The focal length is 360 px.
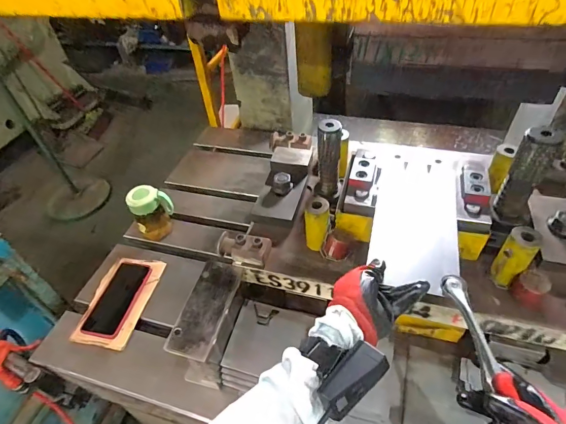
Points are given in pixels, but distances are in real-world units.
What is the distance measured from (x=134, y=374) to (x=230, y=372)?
0.672 feet

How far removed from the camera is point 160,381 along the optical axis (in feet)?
2.107

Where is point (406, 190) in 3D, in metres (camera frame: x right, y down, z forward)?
(0.209, -0.036, 0.605)

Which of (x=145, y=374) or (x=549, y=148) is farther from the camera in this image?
(x=145, y=374)

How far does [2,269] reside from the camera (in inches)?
33.36

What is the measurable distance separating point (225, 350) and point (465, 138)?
120.3cm

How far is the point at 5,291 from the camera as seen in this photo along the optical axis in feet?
2.884

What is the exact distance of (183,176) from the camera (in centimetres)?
102.5

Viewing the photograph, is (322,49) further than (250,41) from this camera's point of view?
No

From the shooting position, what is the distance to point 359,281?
16.78 inches

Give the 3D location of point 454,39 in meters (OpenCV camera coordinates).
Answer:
(0.180, -0.181, 0.375)

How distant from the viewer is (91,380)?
637mm

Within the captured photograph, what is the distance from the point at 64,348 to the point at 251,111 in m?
0.791

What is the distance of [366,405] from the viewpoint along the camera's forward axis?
0.549m

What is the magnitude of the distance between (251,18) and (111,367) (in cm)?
67.2

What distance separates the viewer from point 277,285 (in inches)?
24.79

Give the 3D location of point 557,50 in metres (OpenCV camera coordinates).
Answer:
(0.269, -0.159, 0.351)

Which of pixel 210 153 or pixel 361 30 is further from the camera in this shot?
pixel 210 153

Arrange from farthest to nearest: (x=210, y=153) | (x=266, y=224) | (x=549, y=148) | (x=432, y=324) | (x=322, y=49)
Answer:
1. (x=210, y=153)
2. (x=266, y=224)
3. (x=432, y=324)
4. (x=549, y=148)
5. (x=322, y=49)

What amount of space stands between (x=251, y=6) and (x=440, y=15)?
9.5 cm

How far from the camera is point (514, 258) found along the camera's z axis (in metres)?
0.518

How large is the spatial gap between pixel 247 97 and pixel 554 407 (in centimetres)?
98.4

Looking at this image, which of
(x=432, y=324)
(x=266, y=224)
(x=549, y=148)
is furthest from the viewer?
(x=266, y=224)
